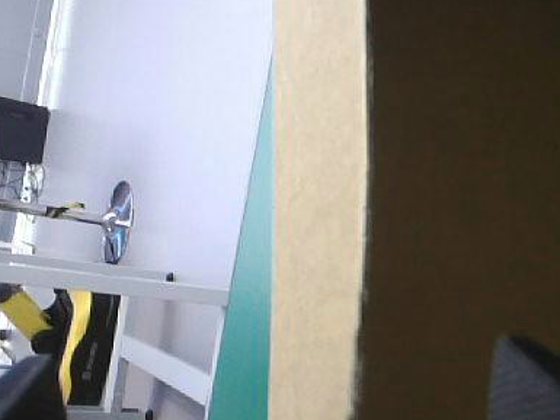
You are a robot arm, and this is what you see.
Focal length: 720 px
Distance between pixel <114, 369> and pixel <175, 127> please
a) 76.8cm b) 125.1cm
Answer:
b)
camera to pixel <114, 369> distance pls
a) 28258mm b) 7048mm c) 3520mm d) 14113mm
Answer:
c)
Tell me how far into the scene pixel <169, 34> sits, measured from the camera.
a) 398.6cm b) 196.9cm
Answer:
a)
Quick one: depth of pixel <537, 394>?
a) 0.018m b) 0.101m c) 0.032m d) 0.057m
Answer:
b)
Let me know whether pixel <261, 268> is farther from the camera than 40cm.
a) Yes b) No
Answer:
a)
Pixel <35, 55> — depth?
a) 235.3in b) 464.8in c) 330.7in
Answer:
a)
